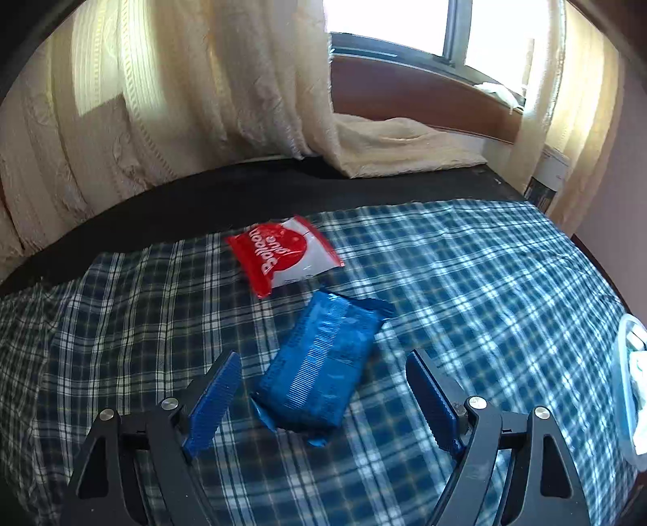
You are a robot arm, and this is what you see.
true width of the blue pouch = 4.5 cm
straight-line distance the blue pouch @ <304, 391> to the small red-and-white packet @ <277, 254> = 9.5 cm
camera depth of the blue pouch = 11.5 cm
